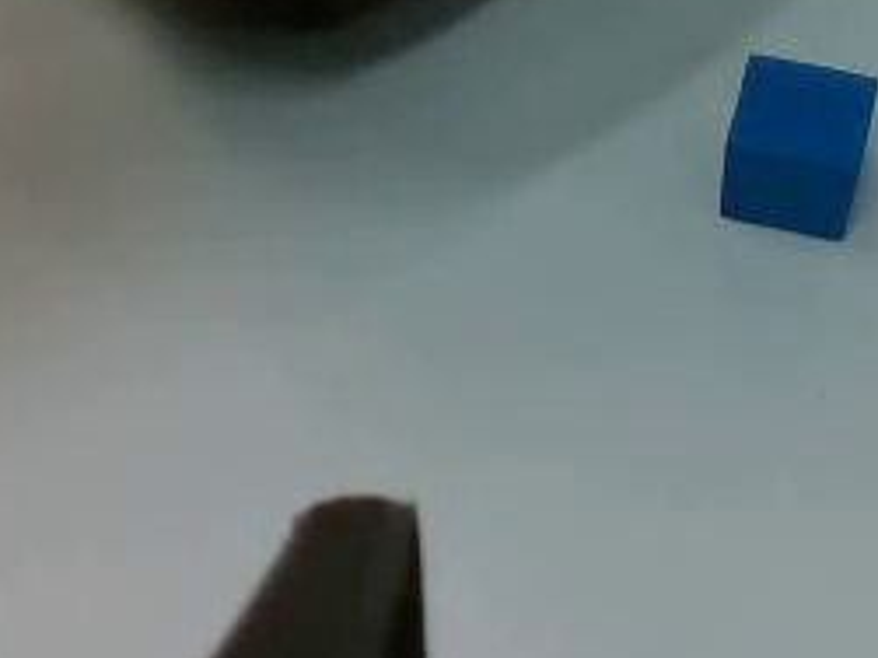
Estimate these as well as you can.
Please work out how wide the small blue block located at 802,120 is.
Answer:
2.9 centimeters
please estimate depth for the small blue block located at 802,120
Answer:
46.1 centimeters
